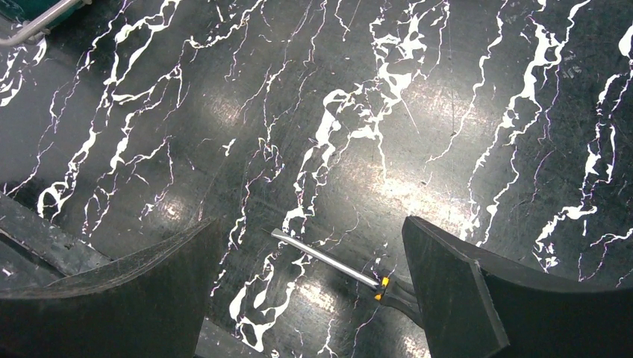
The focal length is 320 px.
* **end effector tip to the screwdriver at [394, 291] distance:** 11.2 cm.
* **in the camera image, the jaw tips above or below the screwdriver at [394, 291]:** Above.
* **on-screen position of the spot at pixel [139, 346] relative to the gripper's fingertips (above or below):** Below.
